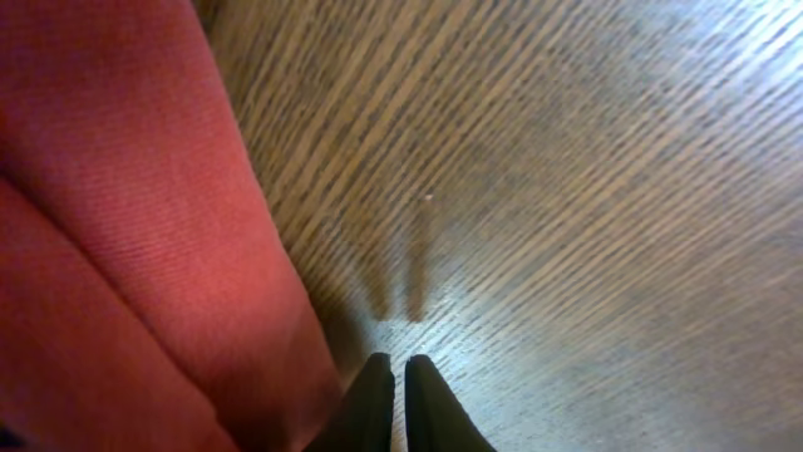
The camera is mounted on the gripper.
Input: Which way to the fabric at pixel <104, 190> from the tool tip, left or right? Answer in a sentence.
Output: Relative to the gripper, the fabric at pixel <104, 190> is on the left.
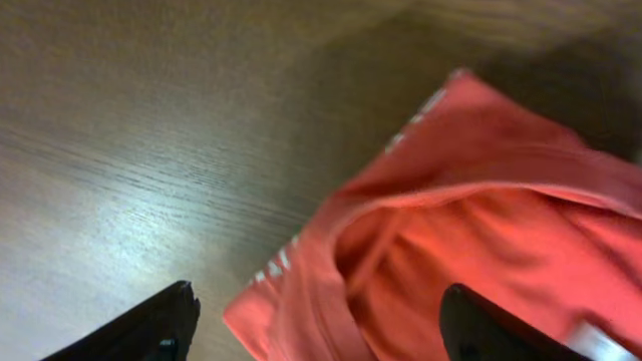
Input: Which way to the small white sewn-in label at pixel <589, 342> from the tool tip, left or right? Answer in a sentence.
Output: Relative to the gripper, the small white sewn-in label at pixel <589, 342> is on the right.
